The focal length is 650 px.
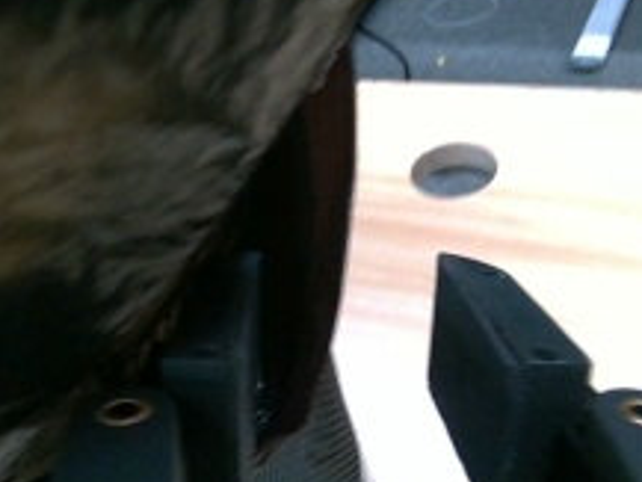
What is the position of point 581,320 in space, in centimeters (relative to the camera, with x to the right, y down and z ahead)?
(11.7, 3.6, 29.4)

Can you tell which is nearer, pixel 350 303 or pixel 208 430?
pixel 208 430

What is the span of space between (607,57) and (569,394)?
1.539 metres

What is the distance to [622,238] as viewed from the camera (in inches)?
12.58

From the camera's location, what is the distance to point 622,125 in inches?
14.77

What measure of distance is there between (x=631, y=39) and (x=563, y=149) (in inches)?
50.24

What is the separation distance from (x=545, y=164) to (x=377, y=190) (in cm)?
9.5

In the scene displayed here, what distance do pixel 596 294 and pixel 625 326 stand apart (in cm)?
2.1

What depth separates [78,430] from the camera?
2.50 inches

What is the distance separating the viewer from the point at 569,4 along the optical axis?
5.315ft

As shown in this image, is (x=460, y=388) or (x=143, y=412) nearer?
(x=143, y=412)

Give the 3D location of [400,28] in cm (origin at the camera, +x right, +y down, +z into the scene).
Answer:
(21.0, -56.6, 174.1)

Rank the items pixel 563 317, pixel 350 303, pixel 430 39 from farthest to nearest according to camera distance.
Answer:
pixel 430 39 > pixel 350 303 > pixel 563 317

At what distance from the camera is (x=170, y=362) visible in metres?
0.071

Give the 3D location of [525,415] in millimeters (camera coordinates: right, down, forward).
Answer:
(23, 20, 74)

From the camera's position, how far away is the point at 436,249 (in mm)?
342

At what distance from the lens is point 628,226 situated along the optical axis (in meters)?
0.324

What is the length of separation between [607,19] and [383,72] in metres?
0.512

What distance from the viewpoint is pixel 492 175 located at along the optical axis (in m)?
0.371

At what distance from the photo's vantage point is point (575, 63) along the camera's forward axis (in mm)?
1428

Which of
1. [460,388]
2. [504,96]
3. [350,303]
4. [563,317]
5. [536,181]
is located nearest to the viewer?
[460,388]

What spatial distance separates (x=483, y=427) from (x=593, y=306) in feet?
0.784

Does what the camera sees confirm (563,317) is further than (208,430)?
Yes
